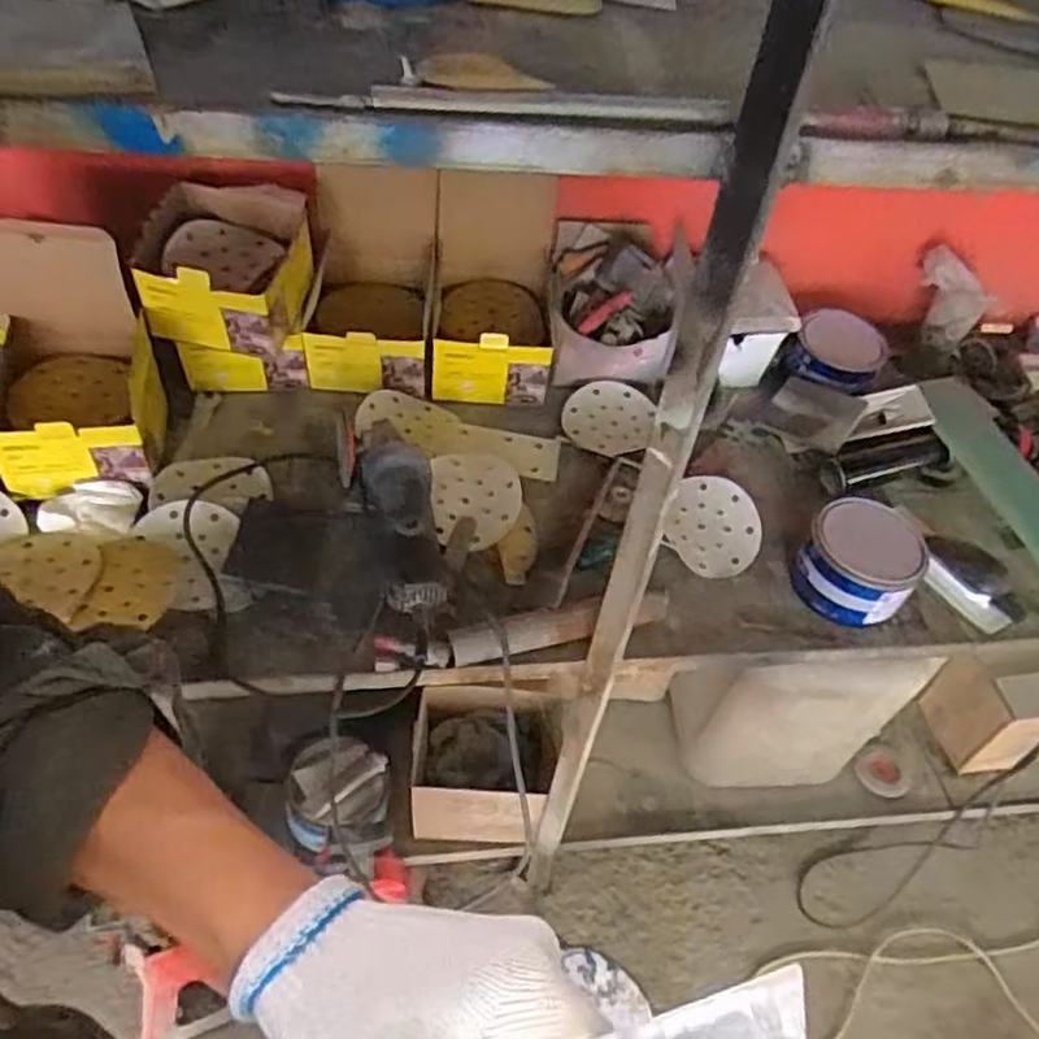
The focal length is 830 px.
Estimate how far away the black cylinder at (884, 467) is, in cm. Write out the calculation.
Edges: (819, 477), (942, 442)
Physical size ≈ 17.2 cm
Size in pixels = √((942 − 819)² + (477 − 442)²) = 128 px
Depth = focal length × physical size / size in pixels = 830 × 17.2 / 128 = 111.5 cm
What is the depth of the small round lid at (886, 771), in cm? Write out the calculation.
Edges: (865, 747), (896, 799)
Physical size ≈ 10.5 cm
Size in pixels = √((896 − 865)² + (799 − 747)²) = 61 px
Depth = focal length × physical size / size in pixels = 830 × 10.5 / 61 = 142.9 cm
